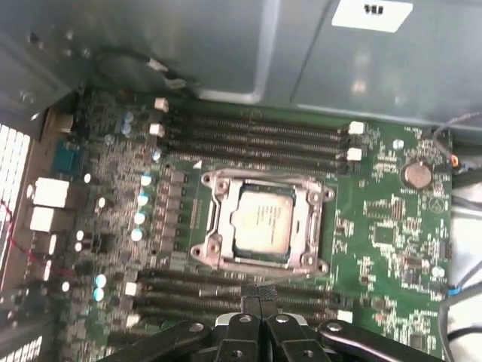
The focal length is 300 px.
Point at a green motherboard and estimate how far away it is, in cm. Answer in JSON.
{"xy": [380, 230], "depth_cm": 23.0}
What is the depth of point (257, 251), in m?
0.220
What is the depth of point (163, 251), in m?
0.227
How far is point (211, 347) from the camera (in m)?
0.109
